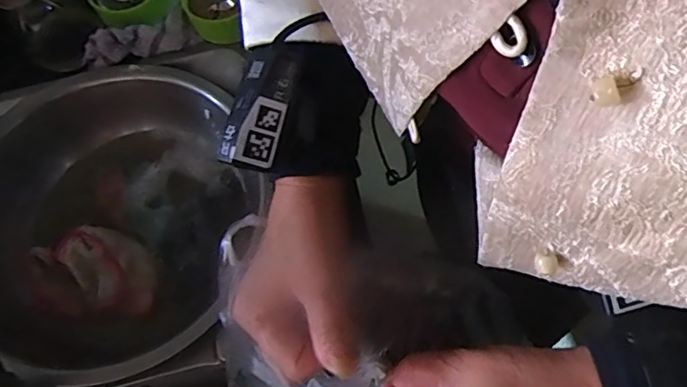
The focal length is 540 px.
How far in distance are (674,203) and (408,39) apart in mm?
125

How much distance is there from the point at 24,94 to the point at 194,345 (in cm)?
34.4

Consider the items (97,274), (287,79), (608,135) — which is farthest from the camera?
(97,274)

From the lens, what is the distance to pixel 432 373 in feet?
1.041

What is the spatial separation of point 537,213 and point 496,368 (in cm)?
11.6

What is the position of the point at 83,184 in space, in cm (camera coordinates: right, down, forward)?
(-29.7, -1.0, 65.0)

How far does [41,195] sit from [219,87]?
231 millimetres

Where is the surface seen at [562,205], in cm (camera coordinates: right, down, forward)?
(8.9, 0.5, 21.5)

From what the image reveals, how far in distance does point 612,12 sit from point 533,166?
65mm

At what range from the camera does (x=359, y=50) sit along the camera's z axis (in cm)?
28.5

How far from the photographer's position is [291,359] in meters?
0.314

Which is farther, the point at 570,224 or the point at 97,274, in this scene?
the point at 97,274

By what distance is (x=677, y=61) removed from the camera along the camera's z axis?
16.8cm

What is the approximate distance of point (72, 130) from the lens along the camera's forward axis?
2.081ft

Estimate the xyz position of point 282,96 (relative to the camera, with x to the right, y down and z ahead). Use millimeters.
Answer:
(-33, -54, 305)

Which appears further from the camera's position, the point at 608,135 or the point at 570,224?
the point at 570,224

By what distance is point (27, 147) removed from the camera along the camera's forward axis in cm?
62.1

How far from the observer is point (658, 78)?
6.87 inches

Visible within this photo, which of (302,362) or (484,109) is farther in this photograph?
(302,362)

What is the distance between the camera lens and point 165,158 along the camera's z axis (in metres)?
0.659

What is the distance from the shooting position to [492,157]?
301 mm

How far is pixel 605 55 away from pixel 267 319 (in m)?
0.223

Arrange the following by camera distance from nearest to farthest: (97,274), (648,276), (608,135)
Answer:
(608,135) → (648,276) → (97,274)
